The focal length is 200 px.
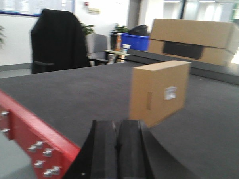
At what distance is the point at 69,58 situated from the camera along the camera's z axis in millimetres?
1816

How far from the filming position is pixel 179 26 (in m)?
1.14

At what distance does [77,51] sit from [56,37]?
229 mm

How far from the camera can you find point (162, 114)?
0.53m

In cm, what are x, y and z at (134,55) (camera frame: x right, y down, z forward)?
(10.1, -23.3, 132.6)

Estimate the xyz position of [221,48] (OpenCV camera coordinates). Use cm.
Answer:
(54.2, -22.2, 104.2)

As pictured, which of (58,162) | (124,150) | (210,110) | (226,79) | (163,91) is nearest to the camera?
(124,150)

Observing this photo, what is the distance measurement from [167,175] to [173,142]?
40.1cm

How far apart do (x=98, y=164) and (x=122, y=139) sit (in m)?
0.02

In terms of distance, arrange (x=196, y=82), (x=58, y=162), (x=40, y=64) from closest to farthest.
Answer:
(x=58, y=162), (x=196, y=82), (x=40, y=64)

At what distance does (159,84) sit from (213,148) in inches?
7.26

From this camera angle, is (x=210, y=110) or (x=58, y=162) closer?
(x=58, y=162)

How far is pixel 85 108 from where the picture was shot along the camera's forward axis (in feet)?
1.88

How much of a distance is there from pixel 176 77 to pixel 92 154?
50.9 centimetres

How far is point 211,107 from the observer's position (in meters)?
0.67

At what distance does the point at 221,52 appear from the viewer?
3.442 feet

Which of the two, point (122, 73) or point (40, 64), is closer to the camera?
point (122, 73)

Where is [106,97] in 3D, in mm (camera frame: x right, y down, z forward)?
(-44, 28, 666)

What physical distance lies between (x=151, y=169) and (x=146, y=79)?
38.8 centimetres

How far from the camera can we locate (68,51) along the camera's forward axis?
1.80 m

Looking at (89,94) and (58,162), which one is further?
(89,94)

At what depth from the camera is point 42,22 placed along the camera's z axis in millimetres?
1636

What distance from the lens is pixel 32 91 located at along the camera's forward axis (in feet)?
2.17
